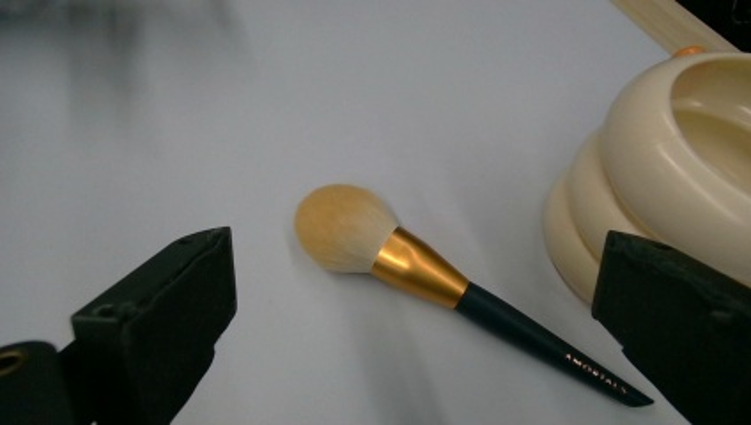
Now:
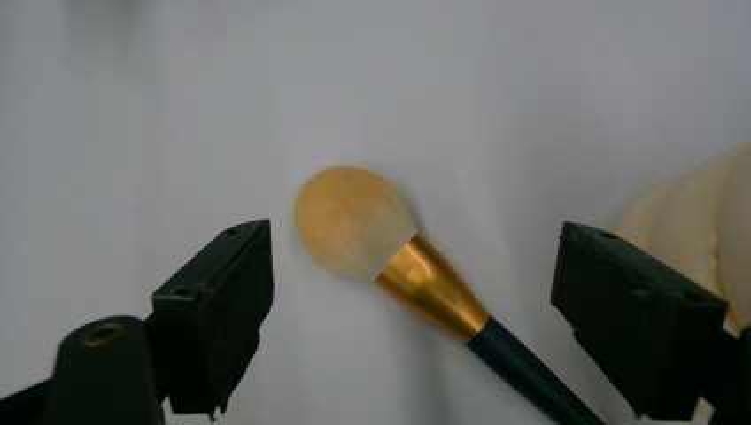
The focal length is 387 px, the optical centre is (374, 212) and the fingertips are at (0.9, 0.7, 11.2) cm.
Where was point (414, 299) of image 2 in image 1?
[405, 277]
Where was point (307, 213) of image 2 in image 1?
[305, 223]
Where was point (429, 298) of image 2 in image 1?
[417, 275]
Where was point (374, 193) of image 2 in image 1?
[358, 203]
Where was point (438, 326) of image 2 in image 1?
[428, 297]
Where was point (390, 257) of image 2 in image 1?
[379, 247]
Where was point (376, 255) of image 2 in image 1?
[368, 247]
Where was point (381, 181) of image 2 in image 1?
[364, 192]
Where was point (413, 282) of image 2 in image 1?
[402, 264]
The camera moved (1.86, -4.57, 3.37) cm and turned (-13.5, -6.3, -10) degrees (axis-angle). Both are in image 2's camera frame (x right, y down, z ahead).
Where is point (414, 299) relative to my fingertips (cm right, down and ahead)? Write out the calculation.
In image 1: (405, 277)
Lens distortion: small
Without the rotation = (405, 277) rotated by (13.5, 6.3, 10) degrees = (444, 194)
Parallax in y = 194 − 299 = -105 px
Pixels from centre = 194 − 212 = -18 px
Depth = (focal length × move down − pixels from centre × move ahead) ÷ parallax = (387 × (-4.57) − (-18) × 3.37) ÷ (-105) = (-1768.59 − (-60.66)) ÷ (-105) = -1707.93 ÷ (-105) = 16.3 cm
Right of the camera = (x − centre x) × depth ÷ focal length = (414 − 374) × 16.3 ÷ 387 = 1.7 cm
Down from the camera = (y − centre y) × depth ÷ focal length = (299 − 212) × 16.3 ÷ 387 = 3.7 cm
Offset = (right, down, depth) − fingertips = (1.7, 3.7, 16.3) − (0.9, 0.7, 11.2) = (0.8, 3.0, 5.1) cm
Is that point where the fingertips would close? no
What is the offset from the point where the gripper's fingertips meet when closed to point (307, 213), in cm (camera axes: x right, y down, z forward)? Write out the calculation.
In image 1: (305, 223)
Lens distortion: small
Without the rotation = (305, 223) rotated by (13.5, 6.3, 10) degrees = (354, 123)
Parallax in y = 123 − 213 = -90 px
Pixels from centre = 123 − 212 = -89 px
Depth = (focal length × move down − pixels from centre × move ahead) ÷ parallax = (387 × (-4.57) − (-89) × 3.37) ÷ (-90) = (-1768.59 − (-299.93)) ÷ (-90) = -1468.66 ÷ (-90) = 16.3 cm
Right of the camera = (x − centre x) × depth ÷ focal length = (307 − 374) × 16.3 ÷ 387 = -2.8 cm
Down from the camera = (y − centre y) × depth ÷ focal length = (213 − 212) × 16.3 ÷ 387 = 0.0 cm
Offset = (right, down, depth) − fingertips = (-2.8, 0.0, 16.3) − (0.9, 0.7, 11.2) = (-3.7, -0.7, 5.1) cm
Is that point where the fingertips would close? no
